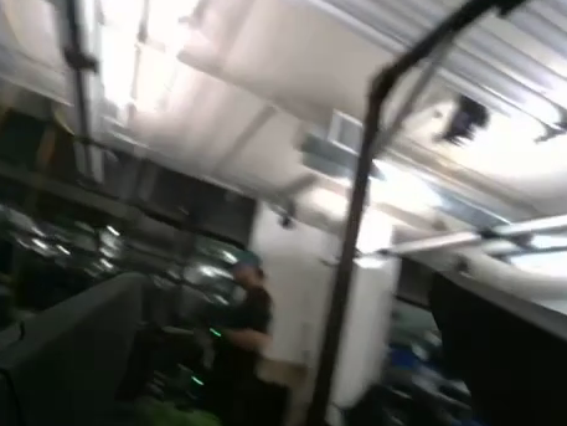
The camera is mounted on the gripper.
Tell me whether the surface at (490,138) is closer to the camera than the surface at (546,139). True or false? False.
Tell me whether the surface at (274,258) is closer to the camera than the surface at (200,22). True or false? False.
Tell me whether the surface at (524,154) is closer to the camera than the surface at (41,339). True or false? False.
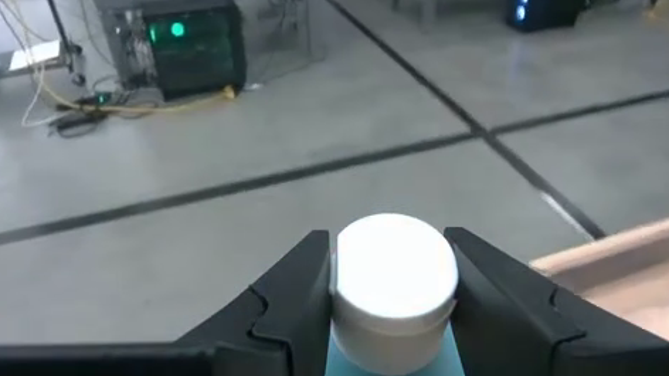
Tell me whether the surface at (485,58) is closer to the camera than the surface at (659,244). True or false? False.
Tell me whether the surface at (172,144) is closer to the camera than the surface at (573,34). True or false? True.
